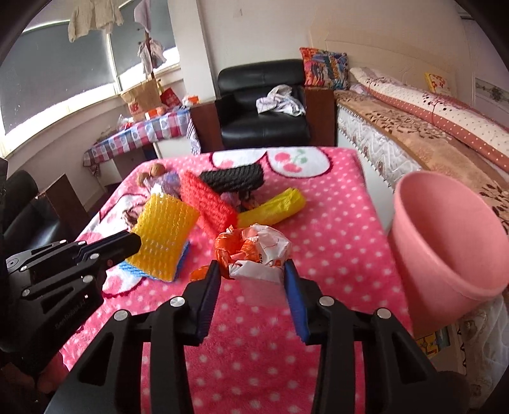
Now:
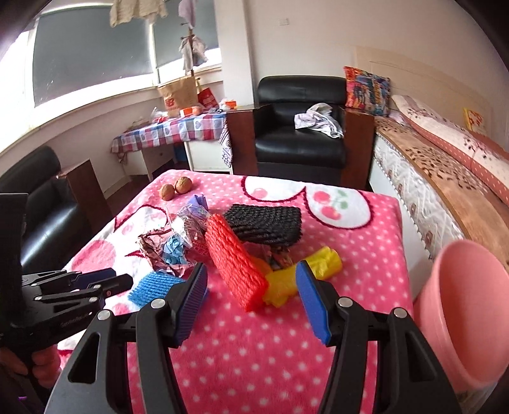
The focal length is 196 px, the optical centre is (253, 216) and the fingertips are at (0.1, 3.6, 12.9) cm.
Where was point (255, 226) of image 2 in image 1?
[222, 179]
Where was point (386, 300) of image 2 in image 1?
[354, 225]
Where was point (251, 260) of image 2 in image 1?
[219, 198]
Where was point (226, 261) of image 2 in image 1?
[199, 204]
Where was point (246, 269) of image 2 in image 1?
[216, 204]
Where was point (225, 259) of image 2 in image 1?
[198, 203]
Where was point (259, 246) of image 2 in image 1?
[228, 196]
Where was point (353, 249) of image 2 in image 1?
[316, 191]
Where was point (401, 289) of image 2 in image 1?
[368, 215]
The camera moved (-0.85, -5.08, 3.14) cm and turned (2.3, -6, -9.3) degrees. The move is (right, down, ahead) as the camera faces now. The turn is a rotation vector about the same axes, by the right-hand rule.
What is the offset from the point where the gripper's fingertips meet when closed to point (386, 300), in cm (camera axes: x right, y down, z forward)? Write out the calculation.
Same point in image 1: (354, 225)
Lens distortion: too large to triangulate
Depth: about 15.9 cm
Right of the camera: about 14.3 cm
Down from the camera: about 9.0 cm
From the fingertips = (right, down, depth) - fingertips = (14.3, 9.0, 15.9) - (0.1, 3.6, 12.9) = (14.2, 5.4, 3.0) cm
If I closed now, would that point be between the fingertips? no
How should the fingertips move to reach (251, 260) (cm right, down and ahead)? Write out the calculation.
Same point in image 1: (219, 198)
Lens distortion: small
With the camera's turn undone = (219, 198) rotated by (-2.3, 6, 9.3) degrees = (242, 203)
Shift in y = 203 - 260 = -57 px
Pixels from centre = 203 - 216 = -13 px
Depth = (focal length * move down - pixels from centre * move ahead) / shift = (196 * (-5.08) - (-13) * 3.14) / (-57) = (-995.68 - (-40.82)) / (-57) = -954.86 / (-57) = 16.8 cm
Right of the camera = (x - centre x) * depth / focal length = (251 - 253) * 16.8 / 196 = -0.2 cm
Down from the camera = (y - centre y) * depth / focal length = (260 - 216) * 16.8 / 196 = 3.8 cm
From the fingertips = (right, down, depth) - fingertips = (-0.2, 3.8, 16.8) - (0.1, 3.6, 12.9) = (-0.3, 0.2, 3.9) cm
If I closed now, would that point be between the fingertips? no
